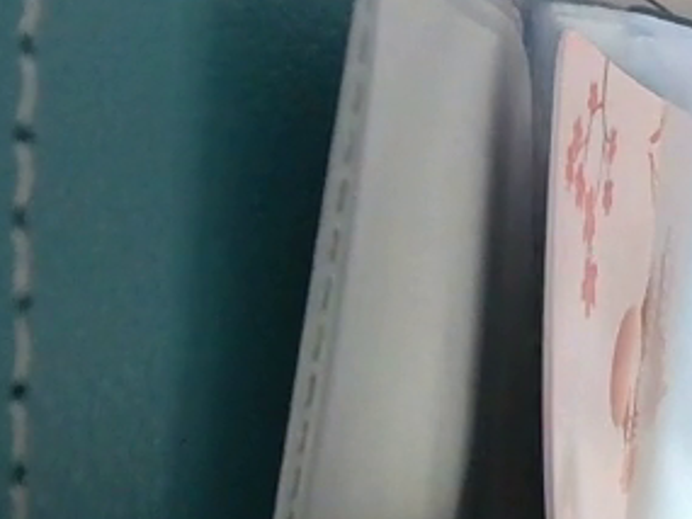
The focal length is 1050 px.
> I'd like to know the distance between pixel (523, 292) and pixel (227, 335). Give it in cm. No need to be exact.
roughly 3 cm
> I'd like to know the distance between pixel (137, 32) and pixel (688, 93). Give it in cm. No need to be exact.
roughly 8 cm
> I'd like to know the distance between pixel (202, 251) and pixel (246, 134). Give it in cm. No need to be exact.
roughly 1 cm
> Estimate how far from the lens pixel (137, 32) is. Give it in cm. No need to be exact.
roughly 8 cm
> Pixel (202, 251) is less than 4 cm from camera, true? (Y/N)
N
